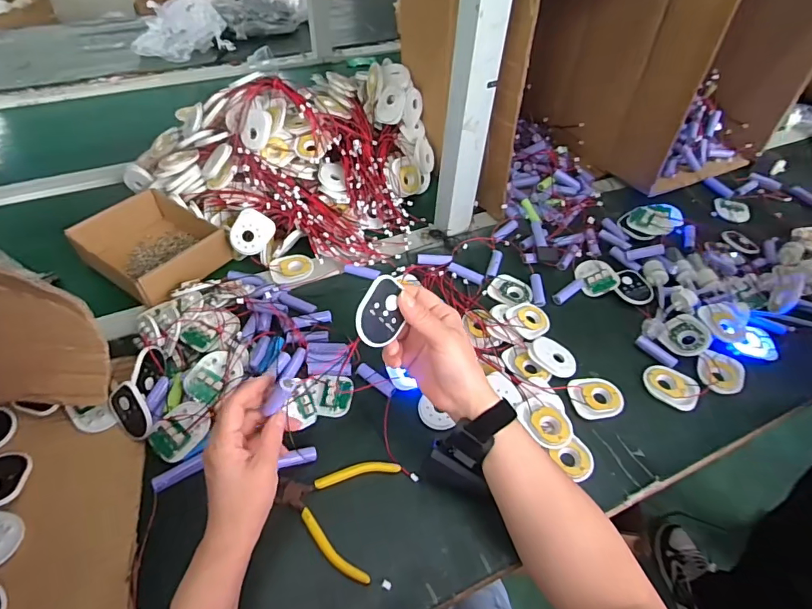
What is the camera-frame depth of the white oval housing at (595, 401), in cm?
51.4
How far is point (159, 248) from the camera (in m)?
0.604
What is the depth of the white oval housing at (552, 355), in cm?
54.7
